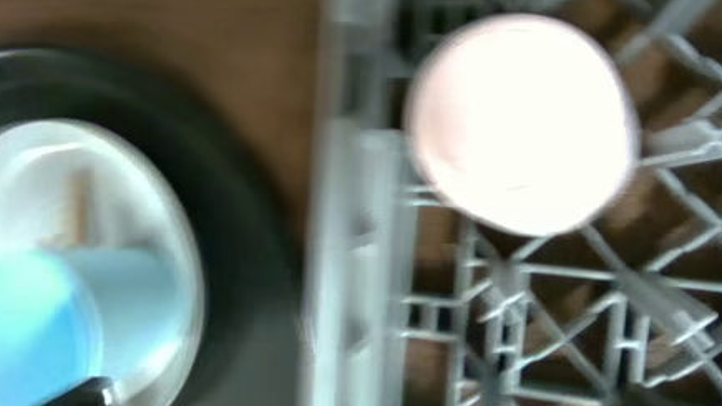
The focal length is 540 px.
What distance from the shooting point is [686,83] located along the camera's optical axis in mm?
228

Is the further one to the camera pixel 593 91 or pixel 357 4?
pixel 357 4

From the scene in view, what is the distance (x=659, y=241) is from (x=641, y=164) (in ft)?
0.11

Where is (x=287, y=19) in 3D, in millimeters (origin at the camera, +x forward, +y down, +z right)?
(283, -96, -38)

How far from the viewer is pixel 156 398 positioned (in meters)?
0.29

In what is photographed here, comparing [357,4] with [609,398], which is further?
[609,398]

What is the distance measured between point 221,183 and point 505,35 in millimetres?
183

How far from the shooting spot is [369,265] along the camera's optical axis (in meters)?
0.19

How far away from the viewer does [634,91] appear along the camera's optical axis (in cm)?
23.2

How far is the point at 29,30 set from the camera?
326 millimetres

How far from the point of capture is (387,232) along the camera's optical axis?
8.14 inches

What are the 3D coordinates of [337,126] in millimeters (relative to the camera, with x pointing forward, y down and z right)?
(169, -24, -7)

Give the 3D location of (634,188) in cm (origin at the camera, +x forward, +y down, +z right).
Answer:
(23.2, -0.6, 11.8)

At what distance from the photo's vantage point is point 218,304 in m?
0.29

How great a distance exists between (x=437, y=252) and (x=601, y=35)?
121mm

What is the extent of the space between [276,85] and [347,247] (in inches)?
5.65

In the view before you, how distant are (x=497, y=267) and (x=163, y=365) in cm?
19.1

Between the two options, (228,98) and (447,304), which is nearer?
(447,304)

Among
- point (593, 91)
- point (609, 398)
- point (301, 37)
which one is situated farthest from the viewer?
point (301, 37)

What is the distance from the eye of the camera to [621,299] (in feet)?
0.74

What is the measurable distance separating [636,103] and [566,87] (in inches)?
4.38

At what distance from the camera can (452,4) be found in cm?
24.5

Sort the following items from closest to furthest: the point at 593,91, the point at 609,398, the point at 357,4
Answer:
the point at 593,91 → the point at 357,4 → the point at 609,398
